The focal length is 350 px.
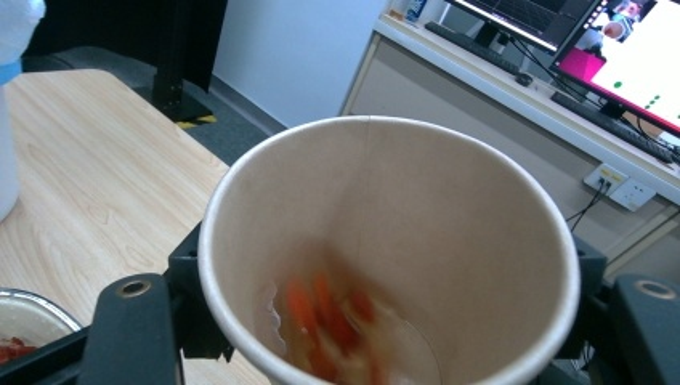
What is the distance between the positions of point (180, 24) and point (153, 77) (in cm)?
42.7

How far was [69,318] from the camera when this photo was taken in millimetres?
176

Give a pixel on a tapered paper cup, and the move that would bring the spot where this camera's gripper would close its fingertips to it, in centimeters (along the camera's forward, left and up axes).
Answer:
(385, 247), offset (1.2, -0.8, -1.3)

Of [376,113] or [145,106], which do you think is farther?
[376,113]

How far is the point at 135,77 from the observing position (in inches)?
63.99

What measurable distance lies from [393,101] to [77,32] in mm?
1340

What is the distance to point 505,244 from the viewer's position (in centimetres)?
8.6

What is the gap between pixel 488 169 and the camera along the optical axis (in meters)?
0.089

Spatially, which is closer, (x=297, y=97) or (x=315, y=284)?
(x=315, y=284)

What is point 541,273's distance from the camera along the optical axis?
0.237 feet

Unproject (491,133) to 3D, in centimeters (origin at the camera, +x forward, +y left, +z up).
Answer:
(128.0, -56.2, 21.5)

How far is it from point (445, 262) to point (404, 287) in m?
0.023

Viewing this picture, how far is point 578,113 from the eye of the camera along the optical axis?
1.234 m

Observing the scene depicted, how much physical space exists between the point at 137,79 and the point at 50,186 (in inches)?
58.49

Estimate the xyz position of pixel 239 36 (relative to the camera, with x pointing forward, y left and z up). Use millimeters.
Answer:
(1694, 484, 763)

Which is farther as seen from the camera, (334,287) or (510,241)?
(334,287)

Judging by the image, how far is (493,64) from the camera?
4.588ft

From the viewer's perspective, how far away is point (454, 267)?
4.09 inches
